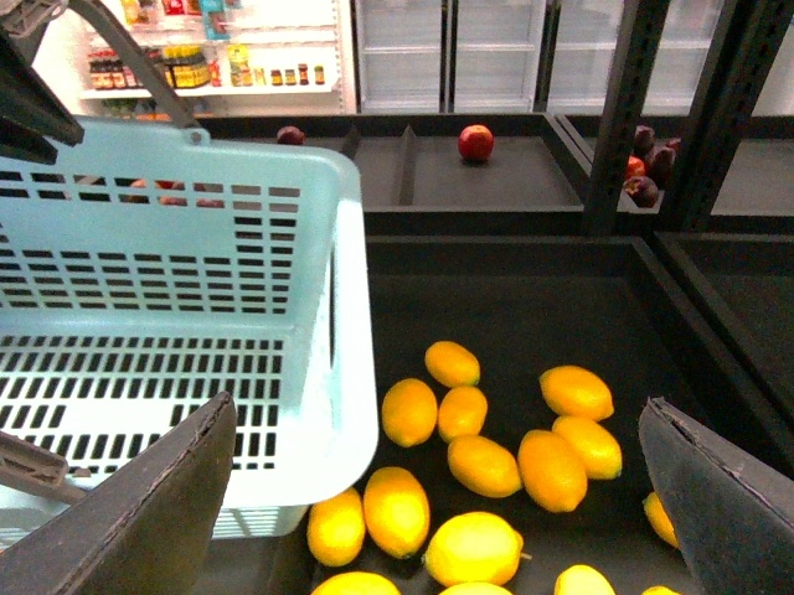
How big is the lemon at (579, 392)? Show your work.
True size ≈ 8.1 cm
Edge pixels: (541, 386), (611, 397)
Size in the image = √((611 − 541)² + (397 − 386)²) = 71 px
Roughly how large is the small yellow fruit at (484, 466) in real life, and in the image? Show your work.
True size ≈ 7.9 cm
Edge pixels: (450, 446), (519, 487)
Size in the image = √((519 − 450)² + (487 − 446)²) = 80 px
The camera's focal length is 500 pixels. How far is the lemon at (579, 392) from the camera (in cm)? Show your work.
Depth = focal length × true size / size in the image = 500 × 8.1 / 71 = 57.0 cm
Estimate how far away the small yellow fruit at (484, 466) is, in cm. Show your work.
Depth = focal length × true size / size in the image = 500 × 7.9 / 80 = 49.4 cm
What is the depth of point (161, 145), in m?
0.369
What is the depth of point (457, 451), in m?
0.508
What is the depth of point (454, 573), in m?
0.412
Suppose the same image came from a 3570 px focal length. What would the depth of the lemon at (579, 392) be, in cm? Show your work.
Depth = focal length × true size / size in the image = 3570 × 8.1 / 71 = 407.3 cm
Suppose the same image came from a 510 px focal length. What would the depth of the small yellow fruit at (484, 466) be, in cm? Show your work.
Depth = focal length × true size / size in the image = 510 × 7.9 / 80 = 50.4 cm
